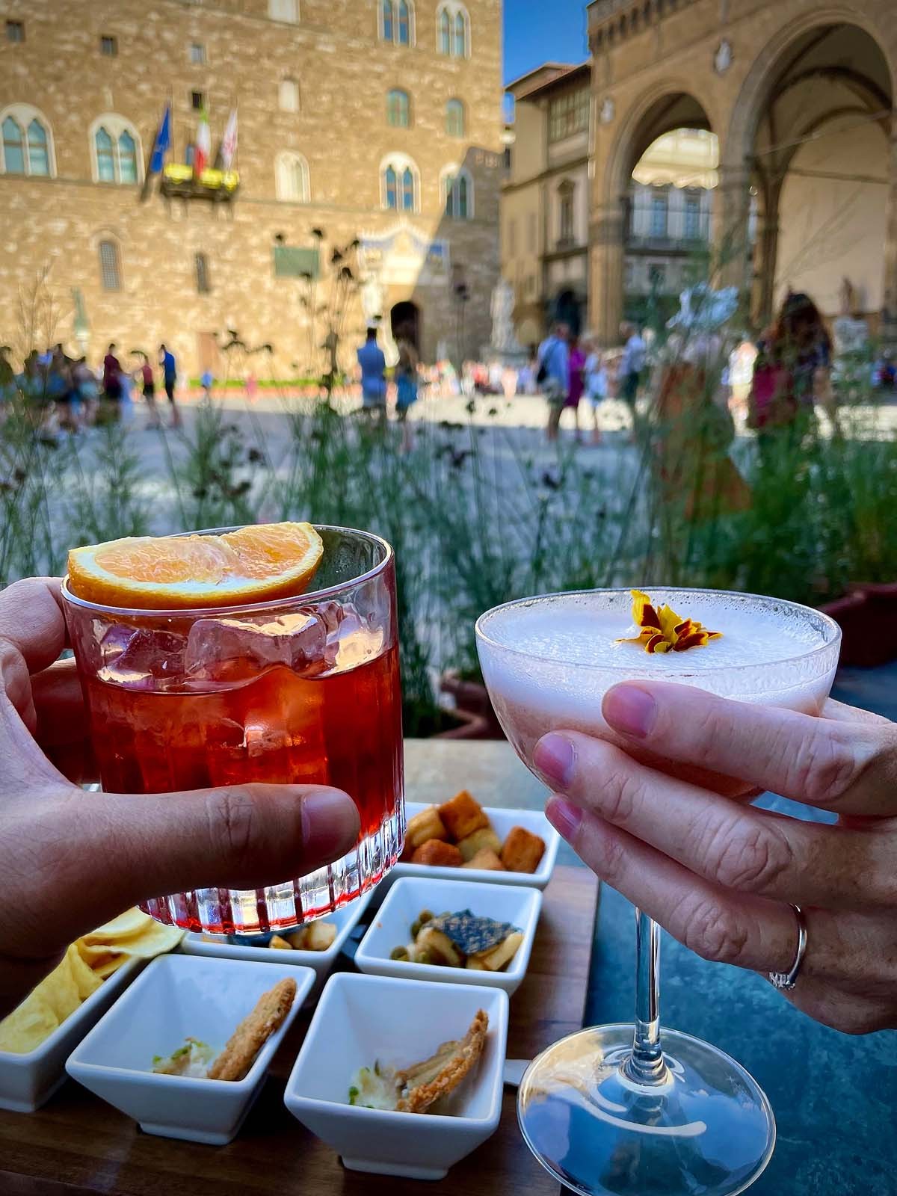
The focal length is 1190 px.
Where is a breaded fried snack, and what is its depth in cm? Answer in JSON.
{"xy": [254, 1032], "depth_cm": 36.7}
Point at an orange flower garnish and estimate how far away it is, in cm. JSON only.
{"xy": [665, 628], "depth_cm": 32.3}
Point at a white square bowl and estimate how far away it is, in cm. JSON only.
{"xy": [167, 1030], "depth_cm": 39.3}
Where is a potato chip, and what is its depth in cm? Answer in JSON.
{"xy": [129, 938], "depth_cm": 42.3}
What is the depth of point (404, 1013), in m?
0.391
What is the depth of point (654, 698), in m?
0.279
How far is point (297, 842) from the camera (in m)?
0.282
